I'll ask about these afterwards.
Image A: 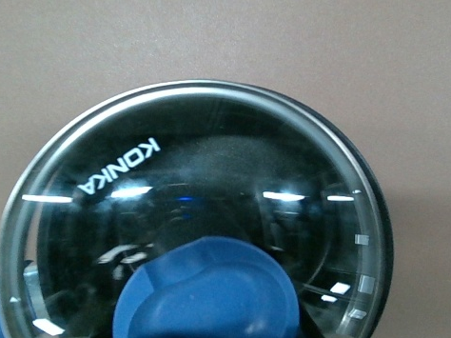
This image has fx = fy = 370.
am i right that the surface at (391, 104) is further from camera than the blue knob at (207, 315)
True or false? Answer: True
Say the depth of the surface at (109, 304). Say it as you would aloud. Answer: Sixteen centimetres
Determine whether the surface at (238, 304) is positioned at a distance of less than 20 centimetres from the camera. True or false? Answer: True
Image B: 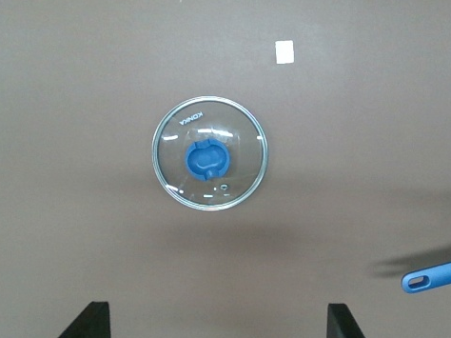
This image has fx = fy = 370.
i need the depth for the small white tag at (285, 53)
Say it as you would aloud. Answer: Fifty-two centimetres
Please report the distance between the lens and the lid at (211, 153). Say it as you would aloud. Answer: Fifty centimetres
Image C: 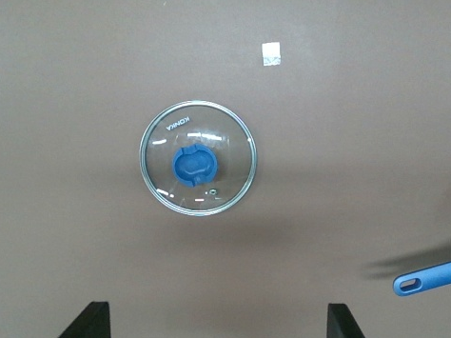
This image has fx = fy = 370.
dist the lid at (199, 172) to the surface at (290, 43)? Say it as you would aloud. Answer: Twenty-two centimetres
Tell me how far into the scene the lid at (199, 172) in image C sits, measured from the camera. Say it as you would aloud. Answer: Fifty centimetres
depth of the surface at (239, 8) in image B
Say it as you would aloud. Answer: Fifty-two centimetres
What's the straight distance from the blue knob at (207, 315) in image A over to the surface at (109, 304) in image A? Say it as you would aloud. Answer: Seven centimetres
